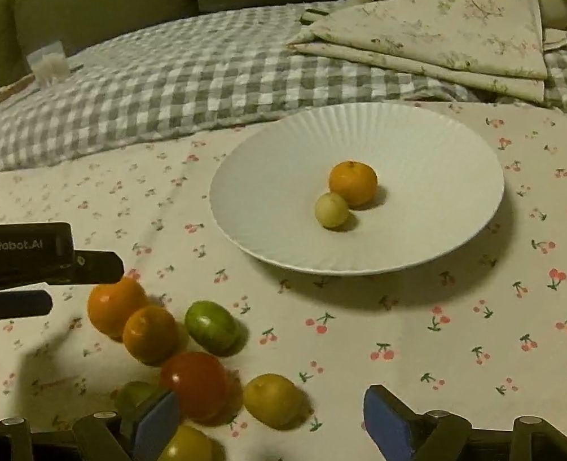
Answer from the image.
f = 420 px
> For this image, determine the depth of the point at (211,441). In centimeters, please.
About 19.8 centimeters.
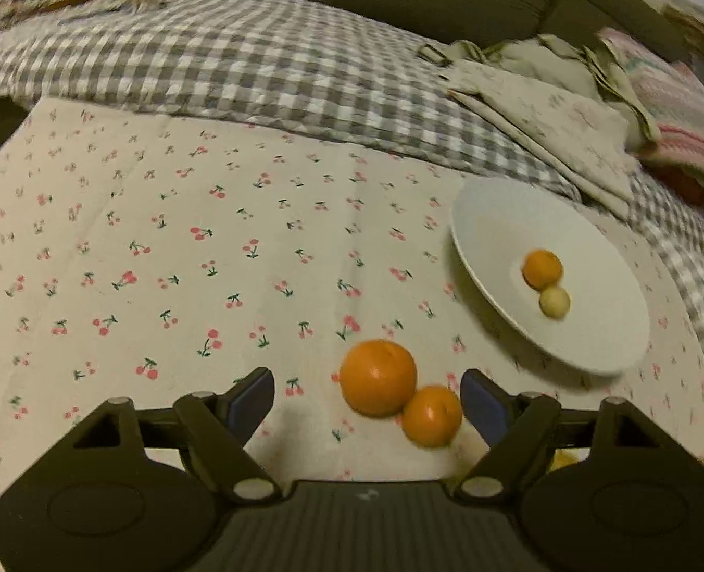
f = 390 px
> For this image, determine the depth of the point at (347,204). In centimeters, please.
About 31.9 centimeters.
